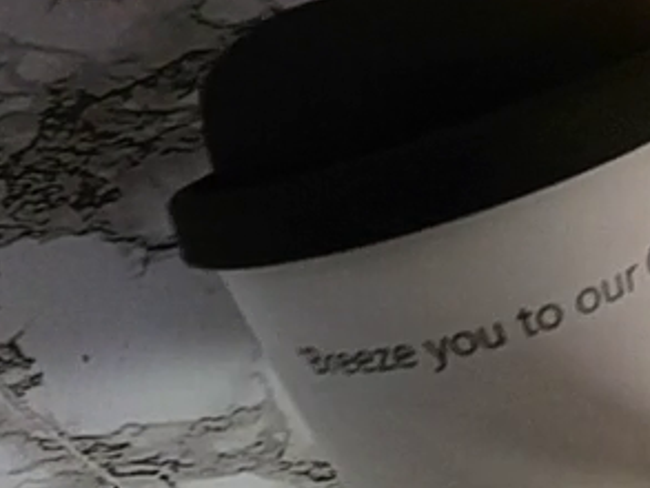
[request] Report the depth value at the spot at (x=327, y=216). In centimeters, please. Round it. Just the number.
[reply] 8
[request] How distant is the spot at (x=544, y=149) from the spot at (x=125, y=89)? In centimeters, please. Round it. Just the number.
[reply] 10
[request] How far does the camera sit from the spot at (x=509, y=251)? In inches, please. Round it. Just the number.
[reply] 3
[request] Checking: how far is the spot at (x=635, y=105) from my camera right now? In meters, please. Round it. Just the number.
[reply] 0.07
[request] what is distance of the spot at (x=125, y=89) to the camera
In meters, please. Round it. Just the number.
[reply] 0.15
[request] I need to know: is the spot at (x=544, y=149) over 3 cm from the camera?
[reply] yep
